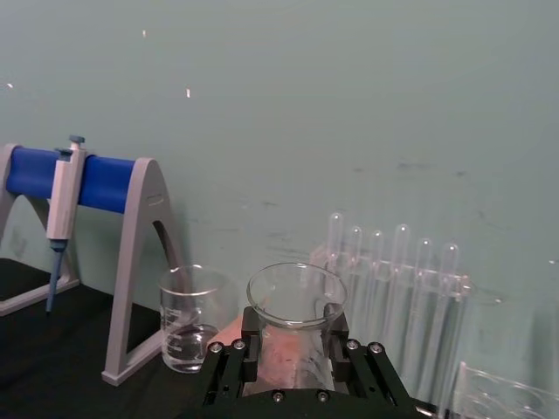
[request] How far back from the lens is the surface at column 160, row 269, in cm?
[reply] 56.9 centimeters
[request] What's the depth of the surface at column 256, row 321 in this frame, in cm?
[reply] 14.7 centimeters
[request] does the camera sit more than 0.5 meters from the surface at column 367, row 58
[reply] no
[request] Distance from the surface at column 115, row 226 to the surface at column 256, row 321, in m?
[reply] 0.531 meters
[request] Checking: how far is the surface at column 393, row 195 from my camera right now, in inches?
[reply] 15.1 inches
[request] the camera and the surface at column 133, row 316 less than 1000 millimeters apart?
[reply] yes
